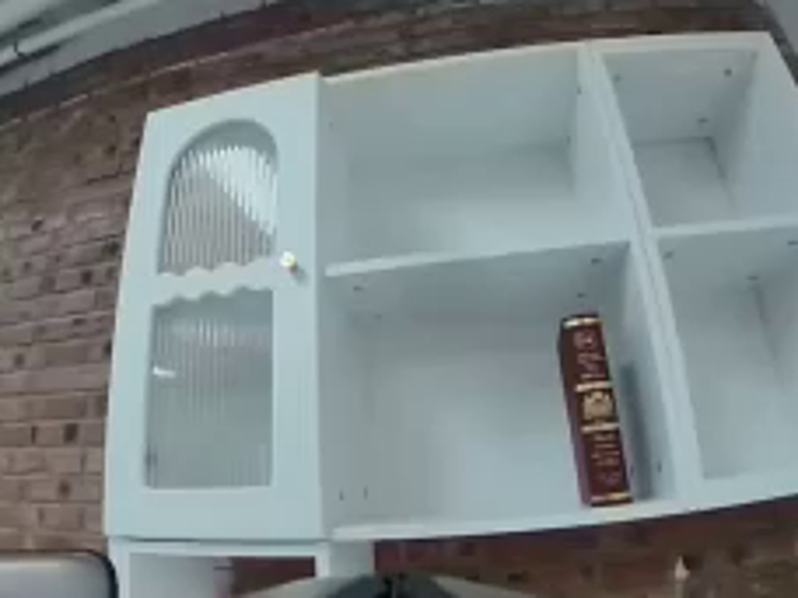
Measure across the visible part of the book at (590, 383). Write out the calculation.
Actual size ≈ 22.1 cm
Opposite edges: (580, 315), (609, 505)
Apparent size = √((609 − 580)² + (505 − 315)²) = 192 px
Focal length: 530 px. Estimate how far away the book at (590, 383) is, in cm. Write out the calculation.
Depth = focal length × actual size / apparent size = 530 × 22.1 / 192 = 61.0 cm
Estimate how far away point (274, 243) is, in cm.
66.5
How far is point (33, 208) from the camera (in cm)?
123.0
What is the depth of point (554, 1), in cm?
113.7
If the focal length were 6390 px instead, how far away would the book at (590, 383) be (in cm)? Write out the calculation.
Depth = focal length × actual size / apparent size = 6390 × 22.1 / 192 = 735.5 cm
